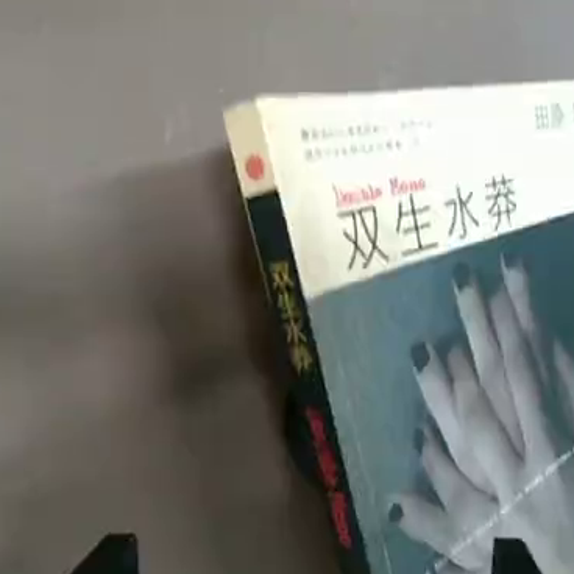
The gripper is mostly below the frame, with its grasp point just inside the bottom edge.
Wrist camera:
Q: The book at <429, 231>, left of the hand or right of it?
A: right
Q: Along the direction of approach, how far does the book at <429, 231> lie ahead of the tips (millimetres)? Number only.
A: 43
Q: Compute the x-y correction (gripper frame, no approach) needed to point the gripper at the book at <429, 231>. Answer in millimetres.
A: right 32, up 83
